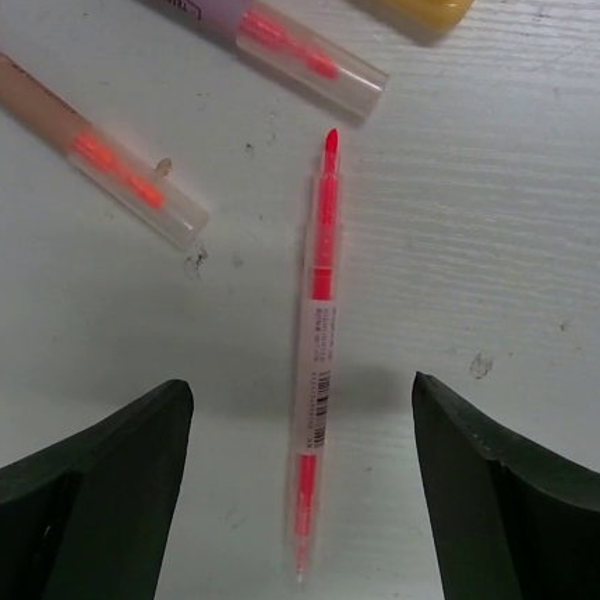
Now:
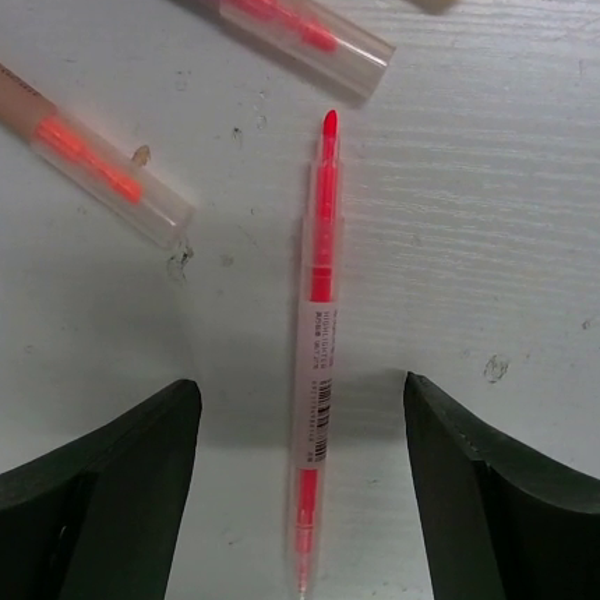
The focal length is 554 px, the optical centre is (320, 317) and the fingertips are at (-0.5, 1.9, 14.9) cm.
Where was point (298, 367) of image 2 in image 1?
[300, 359]
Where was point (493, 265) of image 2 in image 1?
[478, 270]
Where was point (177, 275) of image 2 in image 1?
[193, 274]
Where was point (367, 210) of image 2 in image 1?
[364, 218]
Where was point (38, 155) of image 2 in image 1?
[73, 166]
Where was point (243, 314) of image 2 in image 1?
[250, 310]
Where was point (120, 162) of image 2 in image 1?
[145, 172]
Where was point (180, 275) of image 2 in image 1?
[195, 274]
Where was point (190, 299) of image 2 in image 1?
[203, 296]
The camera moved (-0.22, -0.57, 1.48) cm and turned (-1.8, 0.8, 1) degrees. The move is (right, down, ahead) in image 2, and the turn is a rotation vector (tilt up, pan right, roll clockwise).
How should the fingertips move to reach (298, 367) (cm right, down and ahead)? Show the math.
In image 1: (300, 359)
Lens distortion: small
With the camera's turn undone = (300, 359) rotated by (1.8, -0.8, -1) degrees = (293, 342)
Shift in y = 342 - 367 = -25 px
Pixels from centre = 342 - 317 = 25 px
Depth = (focal length * move down - pixels from centre * move ahead) / shift = (554 * (-0.57) - 25 * 1.48) / (-25) = (-315.78 - 37) / (-25) = -352.78 / (-25) = 14.1 cm
Right of the camera = (x - centre x) * depth / focal length = (298 - 320) * 14.1 / 554 = -0.6 cm
Down from the camera = (y - centre y) * depth / focal length = (367 - 317) * 14.1 / 554 = 1.3 cm
From the fingertips = (right, down, depth) - fingertips = (-0.6, 1.3, 14.1) - (-0.5, 1.9, 14.9) = (-0.1, -0.6, -0.8) cm
Would closing now pinch that exact spot? maybe
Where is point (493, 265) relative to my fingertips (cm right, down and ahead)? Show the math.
In image 1: (478, 270)
Lens distortion: small
With the camera's turn undone = (478, 270) rotated by (1.8, -0.8, -1) degrees = (469, 250)
Shift in x = 469 - 493 = -24 px
Pixels from centre = 469 - 320 = 149 px
Depth = (focal length * move right - pixels from centre * move ahead) / shift = (554 * (-0.22) - 149 * 1.48) / (-24) = (-121.88 - 220.52) / (-24) = -342.4 / (-24) = 14.3 cm
Right of the camera = (x - centre x) * depth / focal length = (493 - 320) * 14.3 / 554 = 4.5 cm
Down from the camera = (y - centre y) * depth / focal length = (265 - 317) * 14.3 / 554 = -1.3 cm
From the fingertips = (right, down, depth) - fingertips = (4.5, -1.3, 14.3) - (-0.5, 1.9, 14.9) = (5.0, -3.2, -0.6) cm
Would closing now pinch that exact spot? no
